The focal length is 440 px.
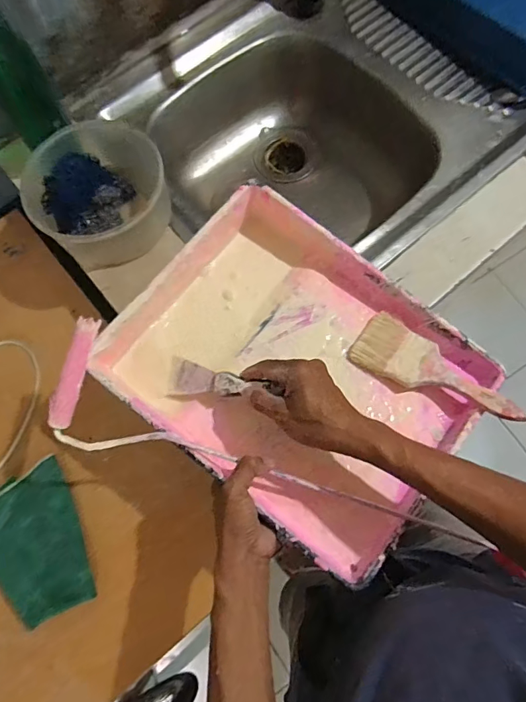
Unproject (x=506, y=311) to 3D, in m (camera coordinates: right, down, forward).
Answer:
(0.746, -0.121, 1.349)

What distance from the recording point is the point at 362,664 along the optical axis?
331mm

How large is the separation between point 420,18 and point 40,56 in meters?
0.559

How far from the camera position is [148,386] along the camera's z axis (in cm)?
49.1

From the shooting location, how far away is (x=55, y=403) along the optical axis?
423 mm

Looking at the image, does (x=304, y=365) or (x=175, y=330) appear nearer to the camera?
(x=304, y=365)

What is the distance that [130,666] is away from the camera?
1.741 feet

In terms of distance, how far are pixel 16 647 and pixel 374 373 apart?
549 millimetres

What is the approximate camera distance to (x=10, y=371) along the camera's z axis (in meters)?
0.626

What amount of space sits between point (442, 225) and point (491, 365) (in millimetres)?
202

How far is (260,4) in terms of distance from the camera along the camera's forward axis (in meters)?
0.724

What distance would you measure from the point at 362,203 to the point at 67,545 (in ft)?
2.275

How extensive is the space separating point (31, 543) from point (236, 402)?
0.333m

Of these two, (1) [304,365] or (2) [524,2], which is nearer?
(1) [304,365]

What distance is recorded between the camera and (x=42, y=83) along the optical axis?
21.25 inches

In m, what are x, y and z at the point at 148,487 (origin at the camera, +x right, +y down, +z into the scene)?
(-0.152, 0.180, 0.583)

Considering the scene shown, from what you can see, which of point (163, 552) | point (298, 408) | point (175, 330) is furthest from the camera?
point (163, 552)

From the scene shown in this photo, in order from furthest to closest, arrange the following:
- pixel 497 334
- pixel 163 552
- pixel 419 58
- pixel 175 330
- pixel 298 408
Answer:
pixel 497 334 → pixel 419 58 → pixel 163 552 → pixel 175 330 → pixel 298 408

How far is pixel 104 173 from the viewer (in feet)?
1.971

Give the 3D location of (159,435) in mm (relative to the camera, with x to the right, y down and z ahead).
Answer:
(-100, 81, 424)

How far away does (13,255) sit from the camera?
702 mm

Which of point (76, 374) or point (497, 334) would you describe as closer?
point (76, 374)

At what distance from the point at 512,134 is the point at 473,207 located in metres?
0.142
